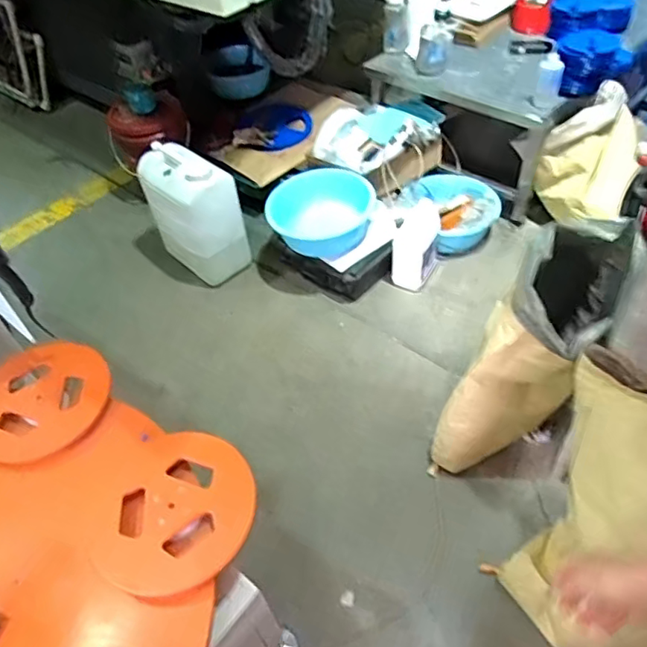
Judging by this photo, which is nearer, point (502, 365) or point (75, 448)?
point (75, 448)

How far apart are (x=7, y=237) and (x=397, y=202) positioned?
1.45 metres

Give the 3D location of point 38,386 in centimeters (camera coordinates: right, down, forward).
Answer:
(-55.2, 12.1, 108.1)

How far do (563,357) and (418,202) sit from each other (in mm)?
953

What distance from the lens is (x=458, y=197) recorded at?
6.177 feet

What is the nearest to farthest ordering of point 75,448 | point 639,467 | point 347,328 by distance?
point 639,467
point 75,448
point 347,328

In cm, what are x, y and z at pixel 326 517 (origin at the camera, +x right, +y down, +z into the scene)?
(0.8, 47.8, 137.7)

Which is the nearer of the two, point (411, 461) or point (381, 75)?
point (411, 461)

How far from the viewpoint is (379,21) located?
252.8cm

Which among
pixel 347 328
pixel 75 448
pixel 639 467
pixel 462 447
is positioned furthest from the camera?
pixel 347 328

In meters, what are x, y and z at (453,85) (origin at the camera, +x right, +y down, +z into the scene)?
(0.426, -0.776, 1.841)

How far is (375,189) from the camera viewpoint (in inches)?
71.52

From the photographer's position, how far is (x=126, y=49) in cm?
210.7

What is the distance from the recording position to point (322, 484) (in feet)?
4.72

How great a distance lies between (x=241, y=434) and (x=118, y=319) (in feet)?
2.10

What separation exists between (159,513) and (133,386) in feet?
2.52

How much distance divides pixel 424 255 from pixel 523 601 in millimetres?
1044

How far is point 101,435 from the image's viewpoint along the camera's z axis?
101.0 centimetres

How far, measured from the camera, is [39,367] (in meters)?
1.10

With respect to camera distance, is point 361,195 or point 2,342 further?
point 361,195

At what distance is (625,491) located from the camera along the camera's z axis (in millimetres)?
922

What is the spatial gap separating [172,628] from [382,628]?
56.1 centimetres

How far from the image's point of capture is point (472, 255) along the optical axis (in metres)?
1.89
